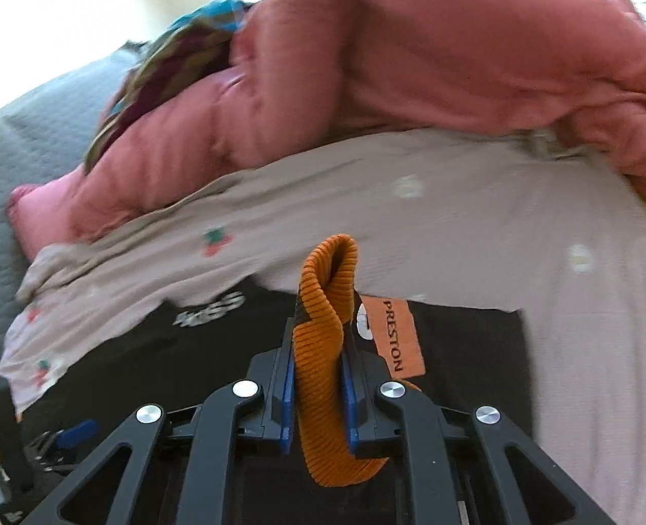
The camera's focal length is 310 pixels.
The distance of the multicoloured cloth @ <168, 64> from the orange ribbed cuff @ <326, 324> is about 62 centimetres.
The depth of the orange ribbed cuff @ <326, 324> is 9 centimetres.
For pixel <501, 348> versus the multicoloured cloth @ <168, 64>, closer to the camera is pixel <501, 348>.
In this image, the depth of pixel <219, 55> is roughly 49 centimetres.
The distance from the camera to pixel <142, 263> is 48 centimetres.
